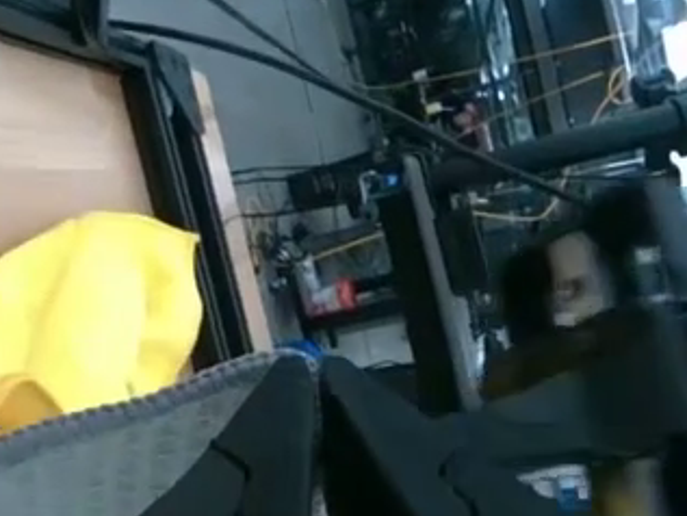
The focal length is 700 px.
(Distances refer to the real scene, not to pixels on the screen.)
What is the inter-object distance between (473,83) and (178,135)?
4.368 m

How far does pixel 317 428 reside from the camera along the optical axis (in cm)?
8.9

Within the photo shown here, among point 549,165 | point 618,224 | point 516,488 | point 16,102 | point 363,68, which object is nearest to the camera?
point 516,488

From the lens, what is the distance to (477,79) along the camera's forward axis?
461.3 cm

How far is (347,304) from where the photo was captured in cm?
334.2

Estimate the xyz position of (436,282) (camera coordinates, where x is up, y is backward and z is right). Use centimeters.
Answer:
(-3.3, -92.9, 11.6)

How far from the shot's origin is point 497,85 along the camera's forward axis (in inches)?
179.03

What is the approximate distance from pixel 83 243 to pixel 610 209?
22.1cm

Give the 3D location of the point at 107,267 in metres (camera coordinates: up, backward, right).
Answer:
(-0.005, -0.329, -0.115)

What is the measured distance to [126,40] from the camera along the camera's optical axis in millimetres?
422

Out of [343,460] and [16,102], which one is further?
[16,102]

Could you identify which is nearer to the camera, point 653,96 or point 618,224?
point 618,224

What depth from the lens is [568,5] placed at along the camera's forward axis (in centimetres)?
421.0

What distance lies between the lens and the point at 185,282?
413 mm

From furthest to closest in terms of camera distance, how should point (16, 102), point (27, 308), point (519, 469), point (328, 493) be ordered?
point (16, 102) > point (27, 308) > point (519, 469) > point (328, 493)

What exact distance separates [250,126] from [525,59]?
75.29 inches

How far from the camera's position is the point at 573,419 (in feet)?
0.508

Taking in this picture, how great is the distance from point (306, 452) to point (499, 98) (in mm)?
4677

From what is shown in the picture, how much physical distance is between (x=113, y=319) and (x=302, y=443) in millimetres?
269

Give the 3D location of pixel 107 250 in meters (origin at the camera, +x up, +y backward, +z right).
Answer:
(0.004, -0.330, -0.115)

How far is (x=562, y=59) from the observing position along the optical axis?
14.085 feet

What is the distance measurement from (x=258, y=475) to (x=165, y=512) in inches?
0.42

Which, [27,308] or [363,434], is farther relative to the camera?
[27,308]
